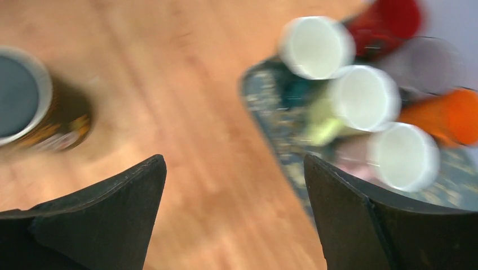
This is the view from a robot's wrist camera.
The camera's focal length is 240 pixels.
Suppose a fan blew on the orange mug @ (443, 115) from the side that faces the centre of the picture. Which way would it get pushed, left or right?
right
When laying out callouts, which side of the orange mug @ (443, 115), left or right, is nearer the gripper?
left
